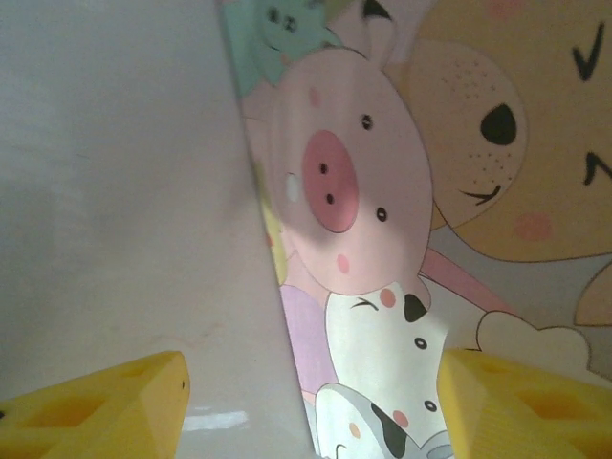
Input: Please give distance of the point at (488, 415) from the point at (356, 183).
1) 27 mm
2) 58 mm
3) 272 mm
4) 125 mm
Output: 2)
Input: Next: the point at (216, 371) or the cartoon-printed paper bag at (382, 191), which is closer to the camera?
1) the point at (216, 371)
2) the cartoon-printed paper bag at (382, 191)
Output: 2)
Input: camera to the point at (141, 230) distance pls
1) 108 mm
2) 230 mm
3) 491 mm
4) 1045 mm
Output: 1)
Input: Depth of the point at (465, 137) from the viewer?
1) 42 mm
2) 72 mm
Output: 2)
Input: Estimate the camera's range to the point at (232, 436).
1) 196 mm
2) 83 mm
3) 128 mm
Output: 3)
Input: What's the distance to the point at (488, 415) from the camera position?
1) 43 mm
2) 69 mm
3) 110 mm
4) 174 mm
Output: 2)
